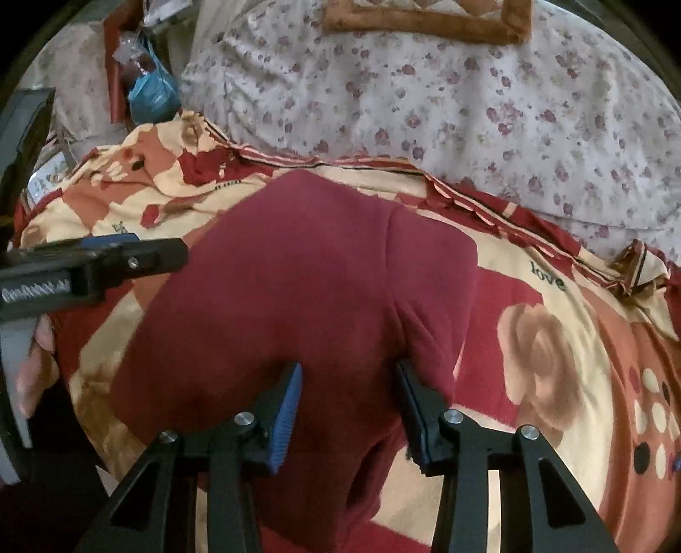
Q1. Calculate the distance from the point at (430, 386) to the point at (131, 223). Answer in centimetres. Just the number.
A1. 49.9

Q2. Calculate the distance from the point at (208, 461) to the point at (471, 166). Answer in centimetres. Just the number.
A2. 44.0

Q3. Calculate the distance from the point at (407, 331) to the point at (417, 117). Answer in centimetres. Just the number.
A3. 39.1

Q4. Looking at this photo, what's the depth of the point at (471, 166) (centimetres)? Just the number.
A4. 32.9

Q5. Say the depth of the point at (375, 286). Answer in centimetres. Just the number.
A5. 13.7

